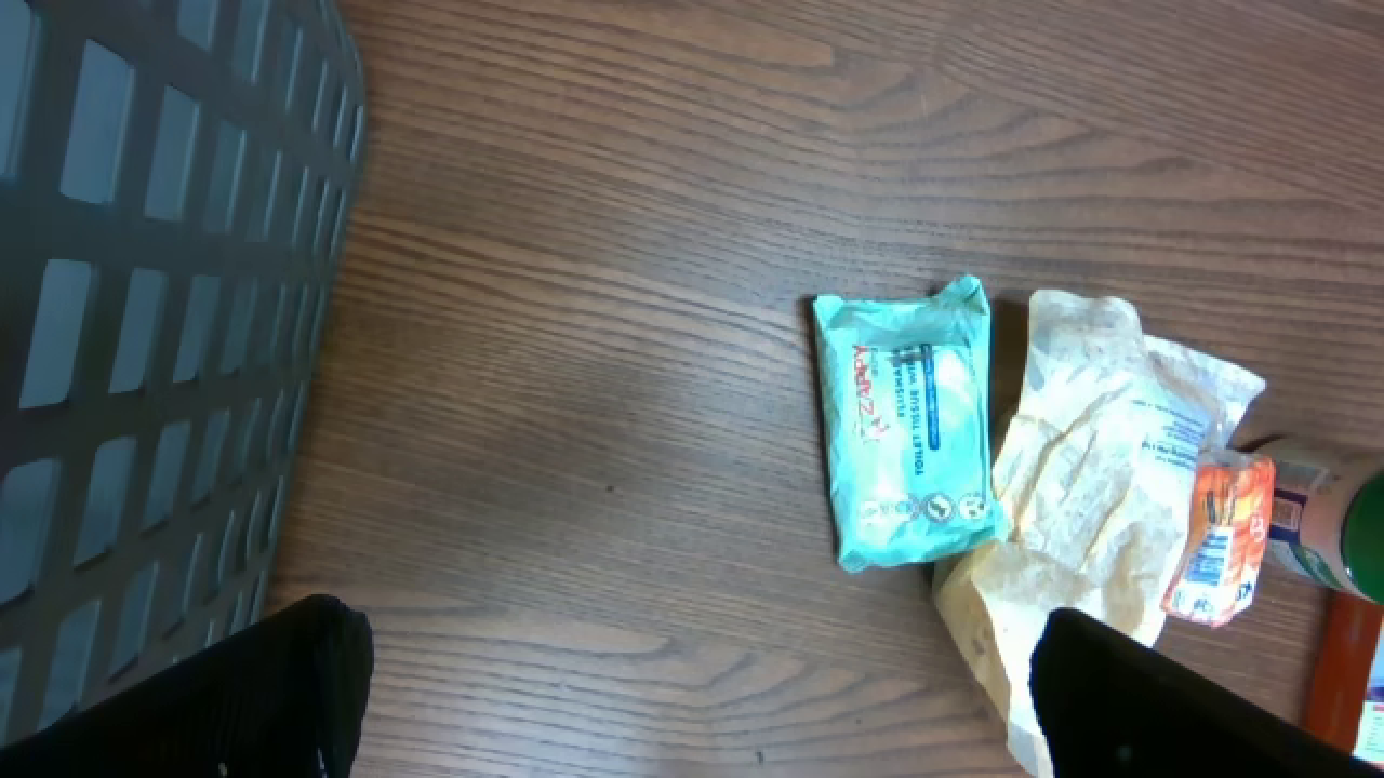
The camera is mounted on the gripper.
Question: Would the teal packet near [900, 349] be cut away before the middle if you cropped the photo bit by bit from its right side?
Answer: Yes

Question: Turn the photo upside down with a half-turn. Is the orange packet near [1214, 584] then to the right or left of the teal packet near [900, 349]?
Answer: Left

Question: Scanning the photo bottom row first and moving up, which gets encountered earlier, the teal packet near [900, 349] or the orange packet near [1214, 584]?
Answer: The orange packet

